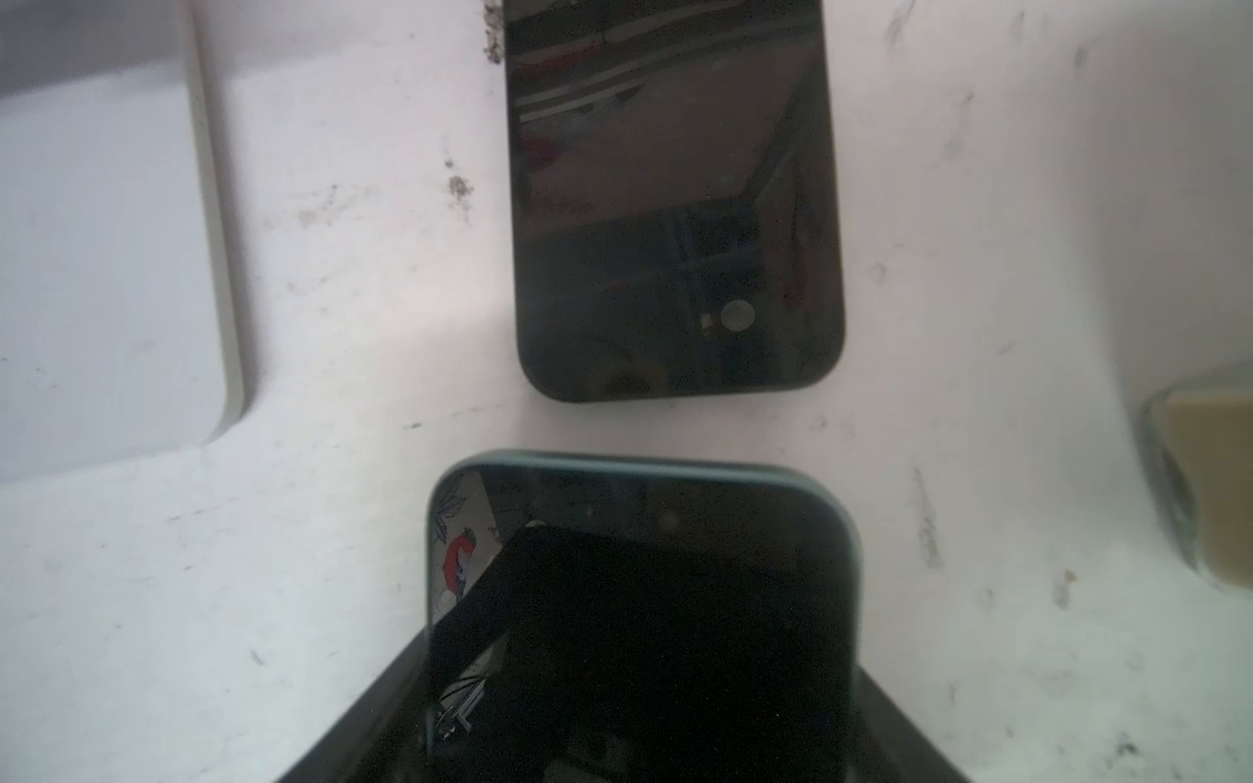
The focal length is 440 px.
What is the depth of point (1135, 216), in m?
0.10
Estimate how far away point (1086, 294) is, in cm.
10.3
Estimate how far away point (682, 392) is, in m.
0.10
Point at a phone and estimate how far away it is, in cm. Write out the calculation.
Pixel: (672, 158)
Opposite edges: (512, 202), (835, 187)
Apparent size = √((835 - 512)² + (202 - 187)²) = 323 px
Actual size ≈ 7.2 cm
Distance = focal length · actual size / apparent size = 440 · 7.2 / 323 = 9.8 cm
